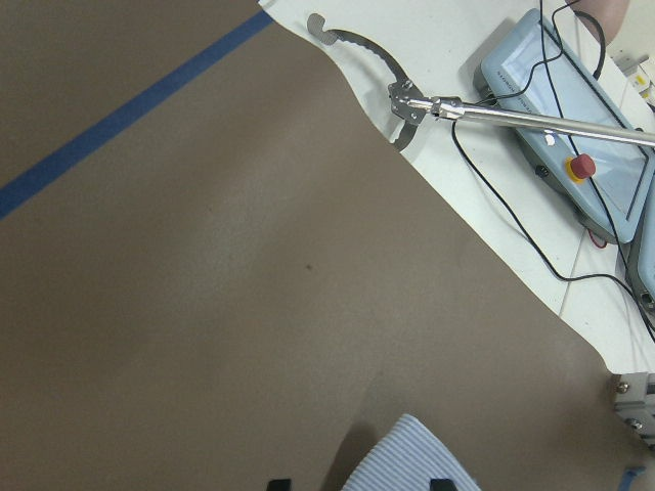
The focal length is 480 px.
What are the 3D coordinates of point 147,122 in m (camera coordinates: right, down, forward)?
(-0.090, -0.063, 0.238)

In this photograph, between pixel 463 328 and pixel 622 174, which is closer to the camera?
pixel 463 328

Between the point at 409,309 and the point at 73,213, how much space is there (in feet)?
0.611

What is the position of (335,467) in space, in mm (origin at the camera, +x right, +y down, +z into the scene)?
(3, 107, 232)

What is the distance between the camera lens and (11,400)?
176 mm

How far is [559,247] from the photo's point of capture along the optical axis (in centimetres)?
57.8

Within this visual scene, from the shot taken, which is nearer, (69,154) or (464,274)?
(69,154)

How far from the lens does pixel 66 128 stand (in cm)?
21.6

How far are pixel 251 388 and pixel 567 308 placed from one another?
17.69 inches

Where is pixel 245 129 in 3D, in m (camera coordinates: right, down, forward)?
(-0.046, -0.066, 0.266)

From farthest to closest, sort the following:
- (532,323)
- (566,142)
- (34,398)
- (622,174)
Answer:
1. (622,174)
2. (566,142)
3. (532,323)
4. (34,398)

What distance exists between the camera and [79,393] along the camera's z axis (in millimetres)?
187

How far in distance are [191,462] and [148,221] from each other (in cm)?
10.9

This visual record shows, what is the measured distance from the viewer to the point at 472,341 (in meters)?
0.305

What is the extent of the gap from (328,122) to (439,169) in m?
0.242

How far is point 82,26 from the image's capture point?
0.773 ft

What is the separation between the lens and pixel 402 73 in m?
0.488

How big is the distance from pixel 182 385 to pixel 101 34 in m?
0.178

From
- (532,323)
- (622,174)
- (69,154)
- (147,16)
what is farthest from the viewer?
(622,174)

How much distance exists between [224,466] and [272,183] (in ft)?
0.472

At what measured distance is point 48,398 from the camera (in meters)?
0.182

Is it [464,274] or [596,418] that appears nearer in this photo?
[464,274]

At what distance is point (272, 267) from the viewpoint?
248mm
